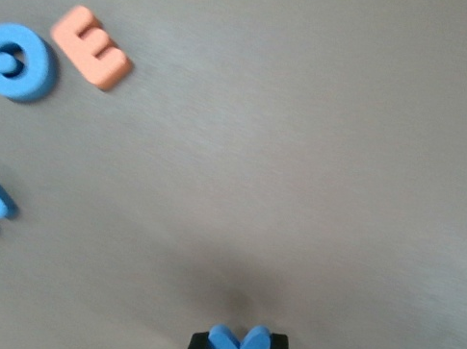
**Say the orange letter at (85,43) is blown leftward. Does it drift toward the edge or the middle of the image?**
The edge

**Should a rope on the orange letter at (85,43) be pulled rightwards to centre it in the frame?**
Yes

